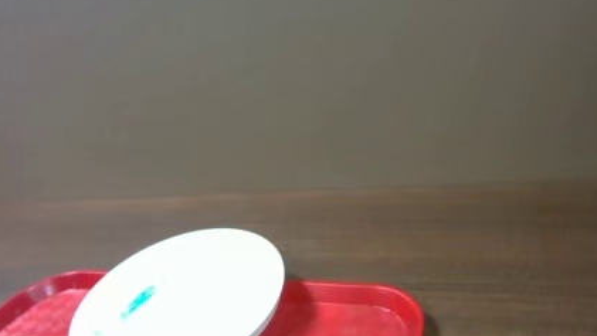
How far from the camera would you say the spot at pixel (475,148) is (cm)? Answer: 57.2cm.
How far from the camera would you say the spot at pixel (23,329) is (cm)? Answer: 45.3cm.
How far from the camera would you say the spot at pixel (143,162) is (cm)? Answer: 71.8cm.
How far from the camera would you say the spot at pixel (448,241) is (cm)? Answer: 47.0cm.
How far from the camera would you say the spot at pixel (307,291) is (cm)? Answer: 41.5cm.
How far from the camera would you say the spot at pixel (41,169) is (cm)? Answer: 77.5cm.
